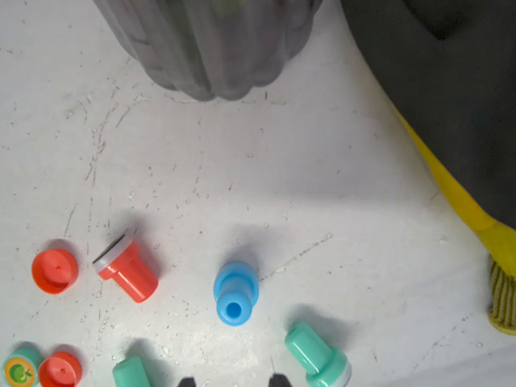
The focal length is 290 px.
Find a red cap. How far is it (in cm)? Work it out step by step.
Location: (54, 265)
Edge pixels: (45, 251), (64, 289)
Apparent span = √((64 - 45)² + (289 - 251)²) = 42 px
Actual span ≈ 2.6 cm
Depth = focal length · actual span / apparent span = 290 · 2.6 / 42 = 18.0 cm
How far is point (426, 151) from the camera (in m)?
0.148
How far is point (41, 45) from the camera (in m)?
0.171
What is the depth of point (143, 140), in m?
0.174
